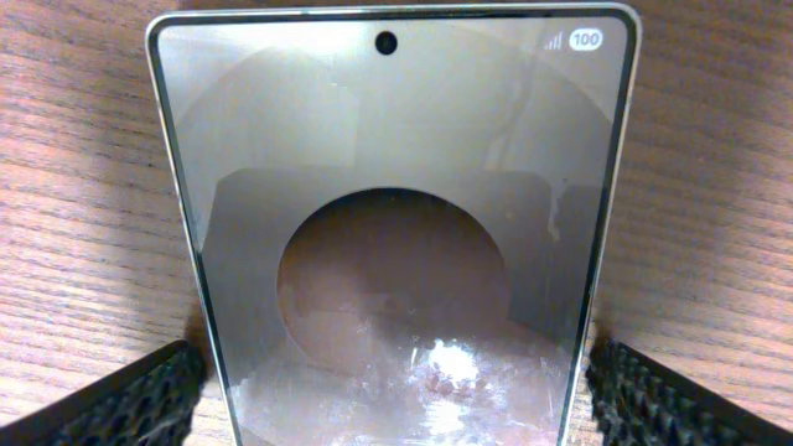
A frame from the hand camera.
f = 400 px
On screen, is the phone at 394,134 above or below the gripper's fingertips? The phone at 394,134 appears above the gripper's fingertips in the picture.
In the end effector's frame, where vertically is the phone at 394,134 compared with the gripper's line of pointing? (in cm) Around 5.5 cm up, I think.
